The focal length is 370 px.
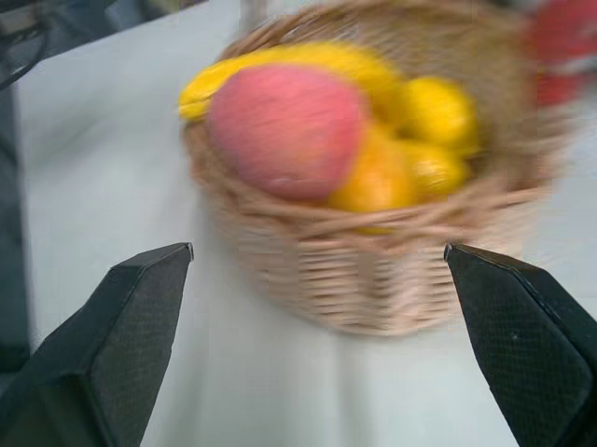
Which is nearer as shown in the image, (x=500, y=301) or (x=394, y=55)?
(x=500, y=301)

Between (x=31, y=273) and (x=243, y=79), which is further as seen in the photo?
(x=31, y=273)

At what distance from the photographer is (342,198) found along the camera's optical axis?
173 mm

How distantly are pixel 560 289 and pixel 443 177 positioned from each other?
17.3cm

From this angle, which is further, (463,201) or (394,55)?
(394,55)

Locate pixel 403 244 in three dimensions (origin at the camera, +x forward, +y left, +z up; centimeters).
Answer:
(13.6, -4.0, -0.8)

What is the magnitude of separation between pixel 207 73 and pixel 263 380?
172 mm

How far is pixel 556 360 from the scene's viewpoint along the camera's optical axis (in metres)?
0.061

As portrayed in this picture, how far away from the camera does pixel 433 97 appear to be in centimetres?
25.4

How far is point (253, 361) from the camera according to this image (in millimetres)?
212

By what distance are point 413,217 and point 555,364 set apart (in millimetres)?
76

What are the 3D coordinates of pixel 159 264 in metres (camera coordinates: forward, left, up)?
(0.079, 0.029, -0.009)

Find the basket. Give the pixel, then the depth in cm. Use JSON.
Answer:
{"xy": [373, 270], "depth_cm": 14.9}

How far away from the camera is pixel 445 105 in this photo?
0.251 meters

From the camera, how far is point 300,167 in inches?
5.95

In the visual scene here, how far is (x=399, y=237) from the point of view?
0.444 feet

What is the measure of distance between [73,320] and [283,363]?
163 mm

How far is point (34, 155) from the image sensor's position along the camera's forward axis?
371 mm
